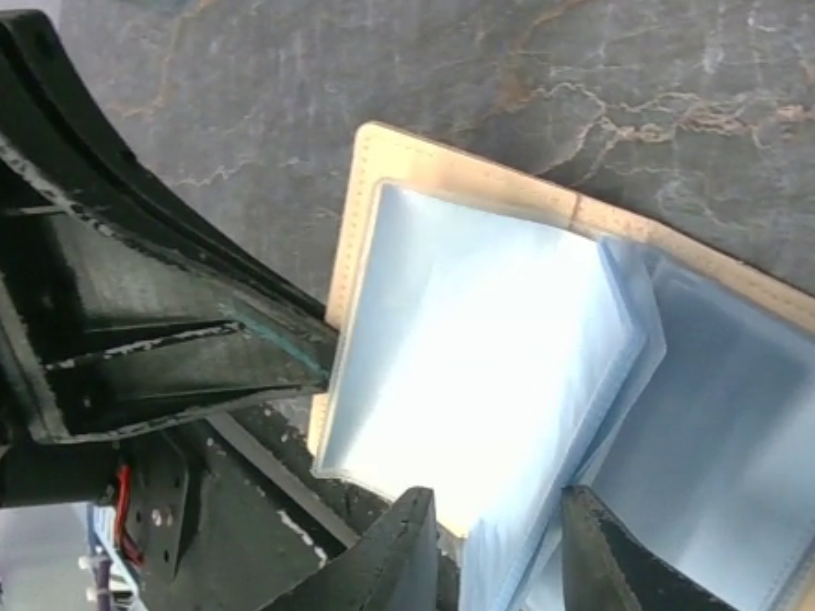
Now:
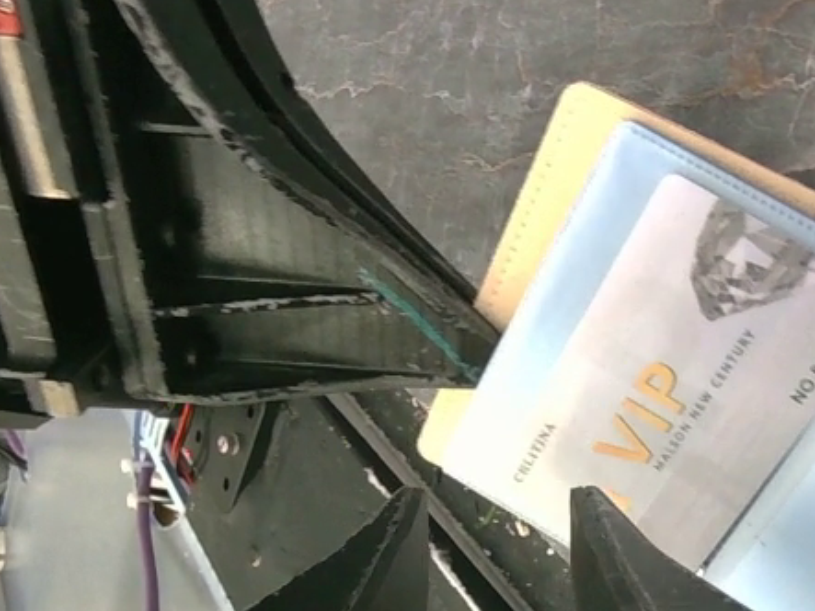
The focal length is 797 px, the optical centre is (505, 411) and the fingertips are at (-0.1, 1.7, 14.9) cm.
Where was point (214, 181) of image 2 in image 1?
[78, 249]
